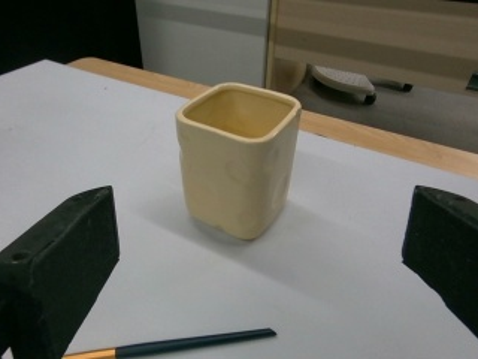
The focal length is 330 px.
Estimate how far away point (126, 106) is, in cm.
48.6
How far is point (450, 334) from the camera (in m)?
0.224
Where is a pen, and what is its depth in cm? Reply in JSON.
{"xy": [179, 344], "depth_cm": 21.4}
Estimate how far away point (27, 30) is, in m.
1.226
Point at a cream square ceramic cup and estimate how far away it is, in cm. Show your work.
Location: (239, 121)
Edges: (220, 227), (243, 85)
Size in pixels = sqrt((243 - 220)**2 + (227 - 85)**2) = 144 px
Actual size ~ 12.4 cm
Depth = focal length * actual size / size in pixels = 330 * 12.4 / 144 = 28.4 cm
